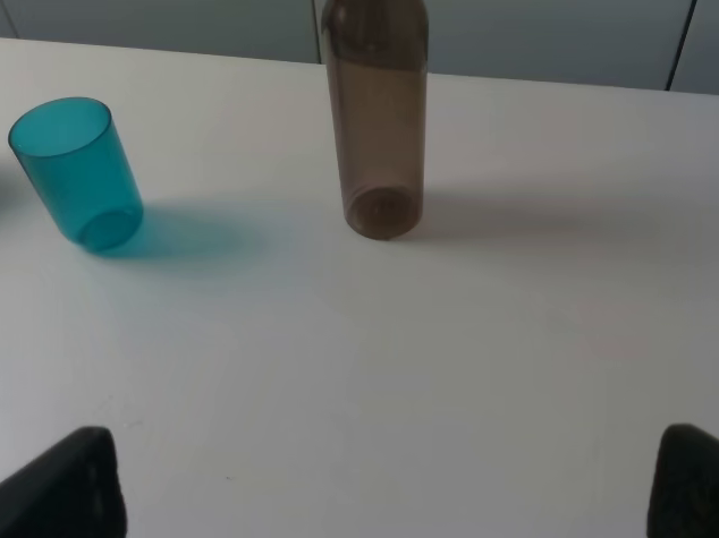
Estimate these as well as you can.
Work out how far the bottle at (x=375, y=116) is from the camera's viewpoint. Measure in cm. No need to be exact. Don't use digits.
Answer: forty-three centimetres
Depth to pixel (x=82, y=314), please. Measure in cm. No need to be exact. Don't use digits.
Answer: forty-eight centimetres
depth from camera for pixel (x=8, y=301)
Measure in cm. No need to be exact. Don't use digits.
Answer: forty-nine centimetres
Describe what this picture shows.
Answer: A see-through teal cup and a brown bottle stand on a white table, with dark gripper fingers at the lower corners and grey panels behind.
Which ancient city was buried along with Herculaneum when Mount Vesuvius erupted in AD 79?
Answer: Pompeii was buried in that eruption.
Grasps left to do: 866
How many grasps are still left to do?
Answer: 866 grasps
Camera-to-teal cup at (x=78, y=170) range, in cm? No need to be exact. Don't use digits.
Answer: forty-six centimetres
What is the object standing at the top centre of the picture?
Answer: It is a translucent brown bottle.
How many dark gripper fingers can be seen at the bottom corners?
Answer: Two fingers
